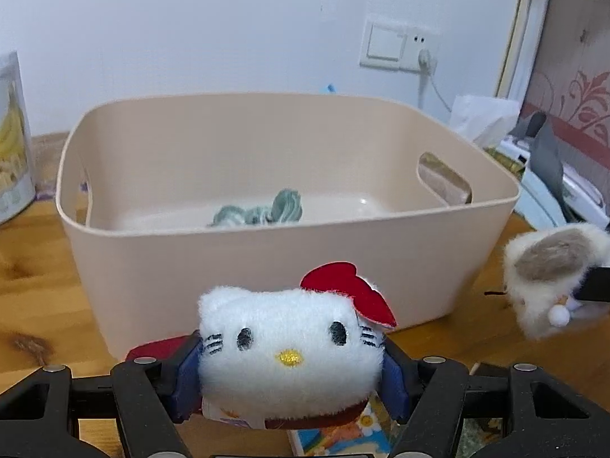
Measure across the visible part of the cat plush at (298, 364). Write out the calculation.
True size ≈ 4.1 cm
Endpoints: (287, 290), (306, 417)
Size in the image = √((306 − 287)² + (417 − 290)²) = 128 px
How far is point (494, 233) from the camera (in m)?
0.253
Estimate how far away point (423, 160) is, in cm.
37.3
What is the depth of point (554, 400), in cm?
7.6
